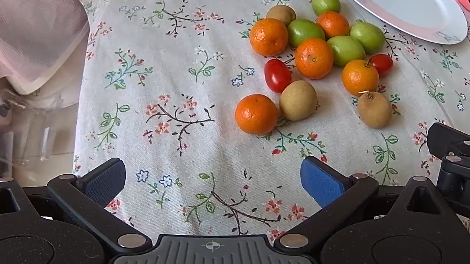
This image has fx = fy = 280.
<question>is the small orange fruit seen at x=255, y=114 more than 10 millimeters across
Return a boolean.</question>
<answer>true</answer>
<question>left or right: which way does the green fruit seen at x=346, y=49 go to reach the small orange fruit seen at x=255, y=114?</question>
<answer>left</answer>
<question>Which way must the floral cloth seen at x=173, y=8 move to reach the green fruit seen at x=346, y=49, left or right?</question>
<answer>right</answer>
